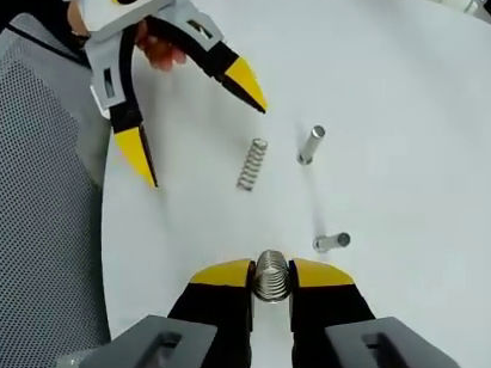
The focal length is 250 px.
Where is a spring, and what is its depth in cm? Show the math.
Location: (246, 179)
Opposite edges: (244, 188), (261, 139)
Apparent size = sqrt((261 - 244)**2 + (188 - 139)**2) = 52 px
True size ~ 5.3 cm
Distance from the camera = focal length * true size / apparent size = 250 * 5.3 / 52 = 25.5 cm
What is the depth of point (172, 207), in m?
0.229
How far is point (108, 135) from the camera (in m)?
0.273
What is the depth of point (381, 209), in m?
0.238
